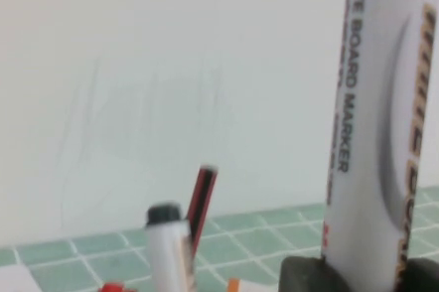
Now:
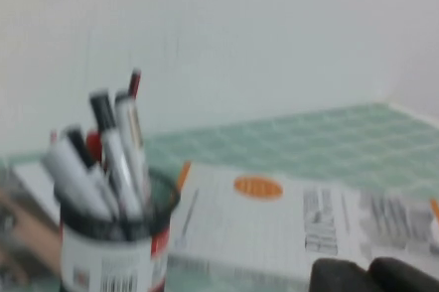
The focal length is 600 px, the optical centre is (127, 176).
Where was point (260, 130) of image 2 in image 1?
[320, 221]
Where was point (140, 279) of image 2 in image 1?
out of view
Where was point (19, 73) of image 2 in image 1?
out of view
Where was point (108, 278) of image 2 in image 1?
out of view
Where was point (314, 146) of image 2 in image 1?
hidden
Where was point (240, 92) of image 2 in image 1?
[294, 167]
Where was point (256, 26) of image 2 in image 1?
[324, 79]
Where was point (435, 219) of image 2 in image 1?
out of view
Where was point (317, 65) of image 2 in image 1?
hidden
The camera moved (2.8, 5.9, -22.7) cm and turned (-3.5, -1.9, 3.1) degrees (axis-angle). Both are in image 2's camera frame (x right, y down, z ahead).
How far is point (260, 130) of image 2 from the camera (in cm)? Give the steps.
Match in image 1: (320, 221)
Lens distortion: small
With the camera's turn undone = (320, 221) rotated by (3.5, 1.9, -3.1) degrees = (343, 173)
Disparity in x = 343 − 260 = 83 px
Pixels from centre = 343 − 127 = 216 px
Depth = (focal length × move right − pixels from centre × move ahead) ÷ disparity = (600 × 2.8 − 216 × (-22.7)) ÷ 83 = (1680 − (-4903.2)) ÷ 83 = 6583.2 ÷ 83 = 79.3 cm
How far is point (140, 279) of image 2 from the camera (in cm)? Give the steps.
Match in image 1: out of view, so can't triangulate
Depth by eye ≈ 41.2 cm
